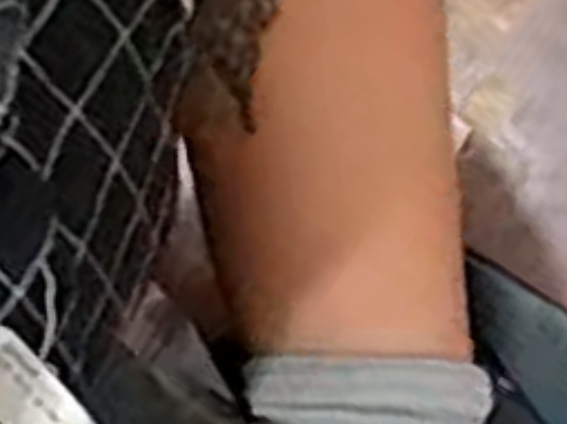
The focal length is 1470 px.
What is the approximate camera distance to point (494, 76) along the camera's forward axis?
0.501 metres

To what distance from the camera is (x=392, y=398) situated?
0.348 metres

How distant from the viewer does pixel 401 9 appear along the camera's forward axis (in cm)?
35.4

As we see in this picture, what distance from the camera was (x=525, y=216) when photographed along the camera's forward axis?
0.481 m

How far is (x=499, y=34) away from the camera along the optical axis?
0.512 m

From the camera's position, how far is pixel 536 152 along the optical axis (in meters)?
0.489

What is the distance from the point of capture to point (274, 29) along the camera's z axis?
0.353m

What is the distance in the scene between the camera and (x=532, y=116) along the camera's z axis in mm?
495

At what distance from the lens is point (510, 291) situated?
442 millimetres
